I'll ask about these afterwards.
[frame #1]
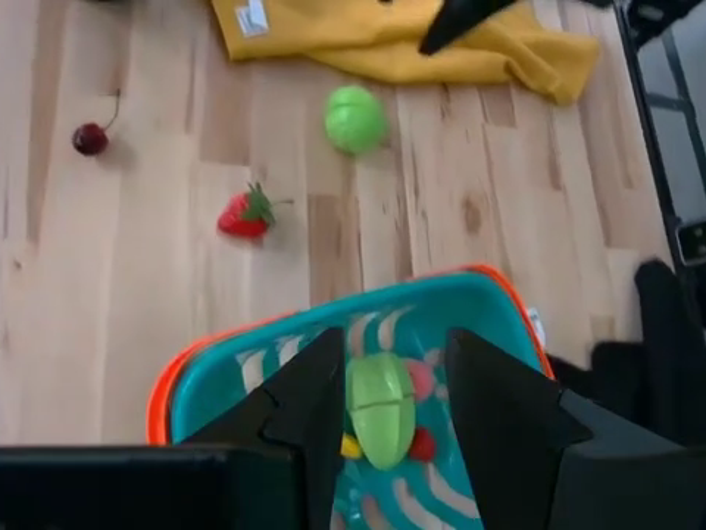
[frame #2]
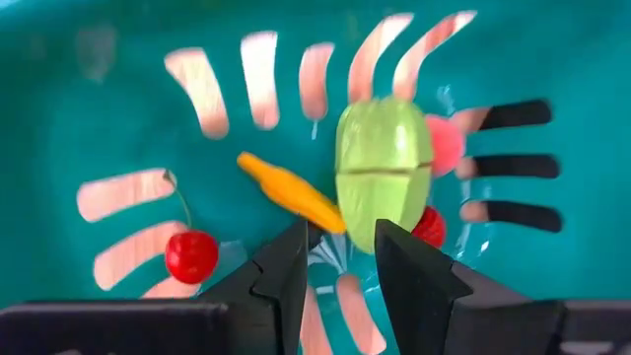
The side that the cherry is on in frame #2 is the left.
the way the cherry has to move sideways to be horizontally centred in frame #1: right.
